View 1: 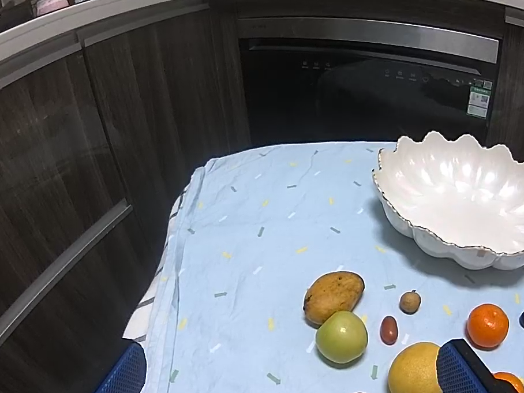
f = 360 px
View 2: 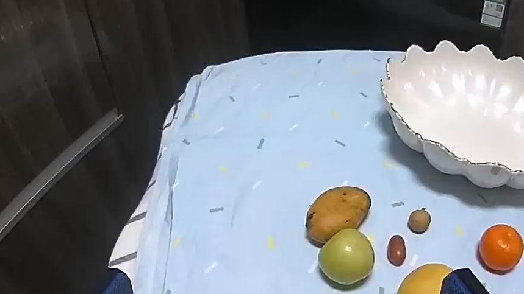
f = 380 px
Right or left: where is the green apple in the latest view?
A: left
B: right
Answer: B
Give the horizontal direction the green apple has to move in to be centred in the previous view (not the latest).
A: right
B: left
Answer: B
